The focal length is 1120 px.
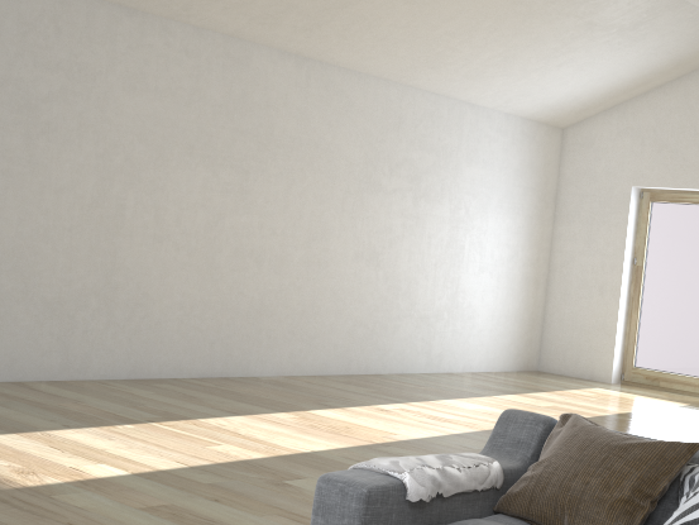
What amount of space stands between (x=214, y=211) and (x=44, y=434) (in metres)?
3.29

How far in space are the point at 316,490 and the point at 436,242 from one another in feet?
26.7

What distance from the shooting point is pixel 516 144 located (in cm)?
1198

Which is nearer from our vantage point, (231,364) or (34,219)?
(34,219)

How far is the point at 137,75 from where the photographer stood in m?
8.69

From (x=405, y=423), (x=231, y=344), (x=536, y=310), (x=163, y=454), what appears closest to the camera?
(x=163, y=454)

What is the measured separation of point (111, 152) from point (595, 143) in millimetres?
5790

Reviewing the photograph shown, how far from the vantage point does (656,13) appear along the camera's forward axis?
993 cm

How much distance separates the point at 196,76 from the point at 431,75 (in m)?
2.50

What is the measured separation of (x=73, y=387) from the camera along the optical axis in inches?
321

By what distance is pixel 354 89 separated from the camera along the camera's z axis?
10248 mm

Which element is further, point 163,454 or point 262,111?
point 262,111

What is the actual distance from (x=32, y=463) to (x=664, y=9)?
690 centimetres

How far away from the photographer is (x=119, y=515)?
470cm

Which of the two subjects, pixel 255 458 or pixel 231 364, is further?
pixel 231 364

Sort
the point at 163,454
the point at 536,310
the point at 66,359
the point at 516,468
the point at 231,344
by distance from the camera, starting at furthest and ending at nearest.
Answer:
the point at 536,310 → the point at 231,344 → the point at 66,359 → the point at 163,454 → the point at 516,468

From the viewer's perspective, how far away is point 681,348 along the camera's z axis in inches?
455

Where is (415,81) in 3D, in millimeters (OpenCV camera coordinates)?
(627, -1715, 10665)

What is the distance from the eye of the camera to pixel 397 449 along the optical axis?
22.1ft

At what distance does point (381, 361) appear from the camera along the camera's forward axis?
10782mm

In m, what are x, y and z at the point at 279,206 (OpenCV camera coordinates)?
(-0.58, -0.48, 9.76)

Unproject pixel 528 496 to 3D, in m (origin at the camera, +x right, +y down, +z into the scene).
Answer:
(0.53, 0.70, 3.31)

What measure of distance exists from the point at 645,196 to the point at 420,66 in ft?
10.6
